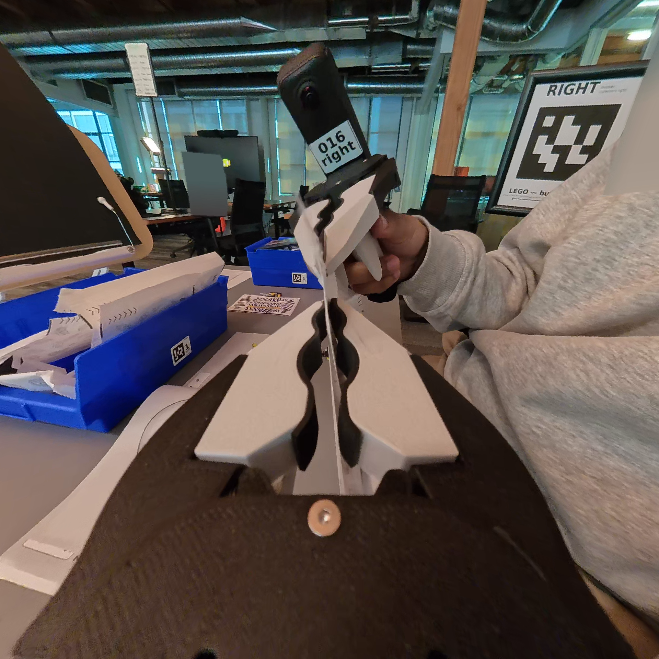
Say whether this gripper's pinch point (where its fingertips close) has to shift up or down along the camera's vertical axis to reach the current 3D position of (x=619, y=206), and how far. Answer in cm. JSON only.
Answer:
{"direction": "up", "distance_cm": 8.6}

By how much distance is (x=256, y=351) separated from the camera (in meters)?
0.097

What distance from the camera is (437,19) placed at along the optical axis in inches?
119.49

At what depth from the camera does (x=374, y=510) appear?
0.168 feet

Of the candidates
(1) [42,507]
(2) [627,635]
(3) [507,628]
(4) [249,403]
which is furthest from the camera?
(1) [42,507]

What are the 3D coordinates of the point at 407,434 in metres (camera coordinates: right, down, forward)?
(0.020, 0.026, 0.069)

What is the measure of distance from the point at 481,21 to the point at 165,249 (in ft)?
14.551

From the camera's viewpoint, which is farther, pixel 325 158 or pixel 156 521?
pixel 325 158

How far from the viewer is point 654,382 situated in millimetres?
156

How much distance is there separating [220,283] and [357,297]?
28.5 centimetres

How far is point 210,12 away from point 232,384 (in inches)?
230.69

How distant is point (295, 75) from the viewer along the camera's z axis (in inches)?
7.82

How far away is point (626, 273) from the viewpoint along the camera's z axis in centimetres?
21.4

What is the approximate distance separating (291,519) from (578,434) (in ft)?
0.800

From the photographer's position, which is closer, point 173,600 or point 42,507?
point 173,600

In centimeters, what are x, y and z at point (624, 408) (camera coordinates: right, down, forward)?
(18.1, 4.9, 17.0)

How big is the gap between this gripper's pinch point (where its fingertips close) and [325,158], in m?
0.168

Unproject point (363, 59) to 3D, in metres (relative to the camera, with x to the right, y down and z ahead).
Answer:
(0.535, -4.234, 4.331)

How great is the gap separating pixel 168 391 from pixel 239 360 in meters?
0.277

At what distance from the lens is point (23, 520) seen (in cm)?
22.2

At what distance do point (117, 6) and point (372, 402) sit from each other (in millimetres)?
6601

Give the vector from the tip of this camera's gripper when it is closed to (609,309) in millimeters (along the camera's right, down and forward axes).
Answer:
(219, -1, 64)

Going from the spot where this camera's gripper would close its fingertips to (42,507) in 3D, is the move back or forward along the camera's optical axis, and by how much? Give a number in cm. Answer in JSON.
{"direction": "forward", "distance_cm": 7.9}

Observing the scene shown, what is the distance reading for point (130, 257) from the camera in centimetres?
49.1

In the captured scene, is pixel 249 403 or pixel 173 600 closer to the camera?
pixel 173 600

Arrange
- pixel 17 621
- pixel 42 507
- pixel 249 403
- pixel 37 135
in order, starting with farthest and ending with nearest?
pixel 37 135 > pixel 42 507 > pixel 17 621 > pixel 249 403

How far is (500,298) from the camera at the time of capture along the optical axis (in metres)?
0.317
